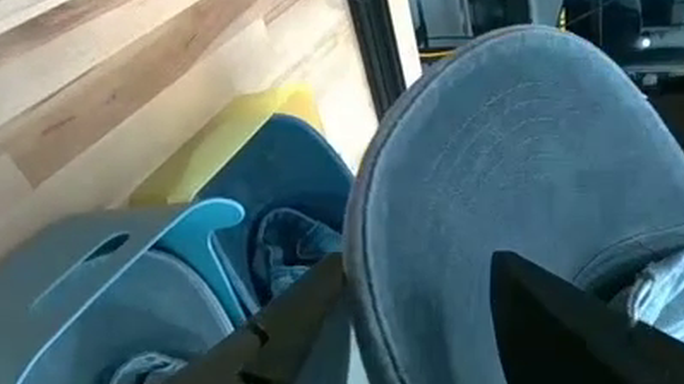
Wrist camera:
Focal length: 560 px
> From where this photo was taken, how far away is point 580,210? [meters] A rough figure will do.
It's 0.16m away.
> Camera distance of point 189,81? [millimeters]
Roughly 468mm.
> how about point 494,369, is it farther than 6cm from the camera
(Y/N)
Y
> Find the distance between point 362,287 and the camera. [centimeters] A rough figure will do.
Point 362,287 sits about 10cm away.
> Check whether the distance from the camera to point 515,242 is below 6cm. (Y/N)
N
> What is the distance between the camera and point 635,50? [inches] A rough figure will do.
It's about 132in away.
